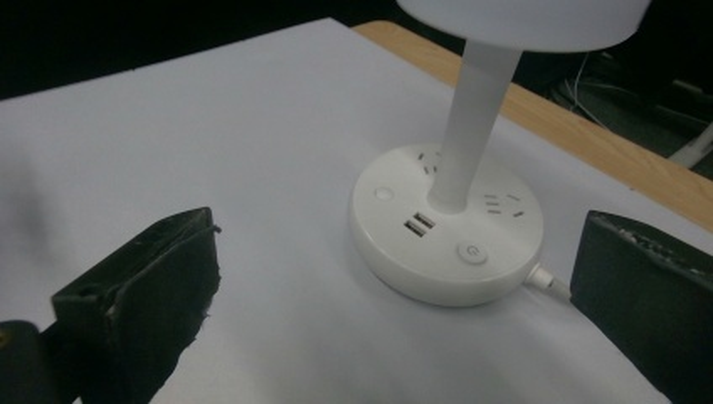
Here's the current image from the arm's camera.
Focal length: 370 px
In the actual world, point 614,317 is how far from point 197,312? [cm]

8.7 cm

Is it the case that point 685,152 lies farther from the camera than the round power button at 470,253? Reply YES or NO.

YES

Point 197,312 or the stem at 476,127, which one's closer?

point 197,312

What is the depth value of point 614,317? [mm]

75 mm

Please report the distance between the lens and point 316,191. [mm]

265 mm

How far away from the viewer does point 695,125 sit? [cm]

150.8 cm

